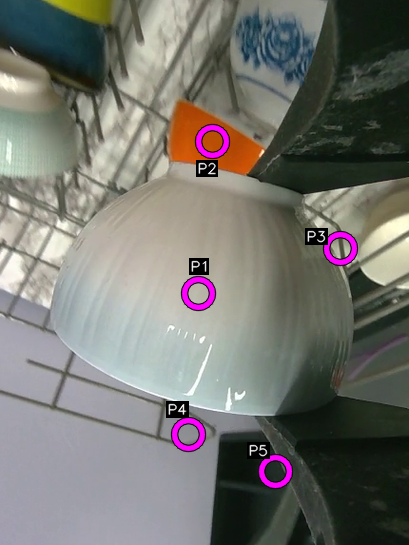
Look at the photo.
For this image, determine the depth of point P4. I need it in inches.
Approximately 30.5 inches.
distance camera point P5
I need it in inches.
Approximately 6.6 inches.
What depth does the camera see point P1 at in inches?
Approximately 3.9 inches.
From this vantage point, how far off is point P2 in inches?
Approximately 9.7 inches.
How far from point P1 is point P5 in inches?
Approximately 4.4 inches.
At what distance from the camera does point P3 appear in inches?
Approximately 18.2 inches.
